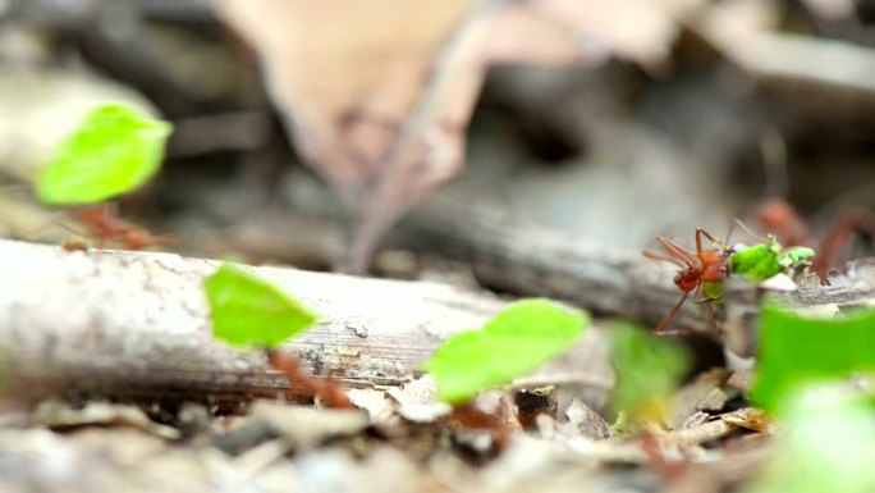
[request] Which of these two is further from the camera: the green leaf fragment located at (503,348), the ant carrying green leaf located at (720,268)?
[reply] the ant carrying green leaf
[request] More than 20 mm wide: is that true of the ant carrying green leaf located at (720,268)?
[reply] no
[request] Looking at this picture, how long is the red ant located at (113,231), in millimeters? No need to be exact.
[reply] 14 mm
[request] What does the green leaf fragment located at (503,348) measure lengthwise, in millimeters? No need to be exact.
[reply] 11 mm
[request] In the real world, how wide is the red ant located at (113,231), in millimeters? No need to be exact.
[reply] 4 mm
